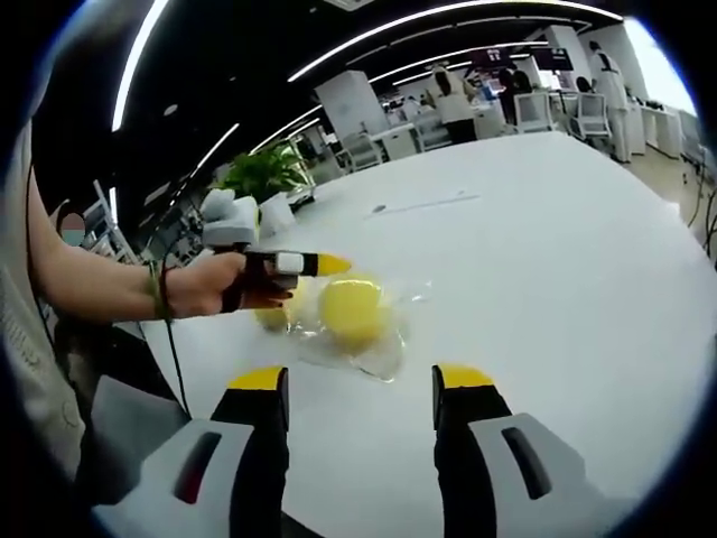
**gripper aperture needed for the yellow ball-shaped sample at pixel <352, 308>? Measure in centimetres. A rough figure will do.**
7 cm

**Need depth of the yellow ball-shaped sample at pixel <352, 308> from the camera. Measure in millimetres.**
247 mm

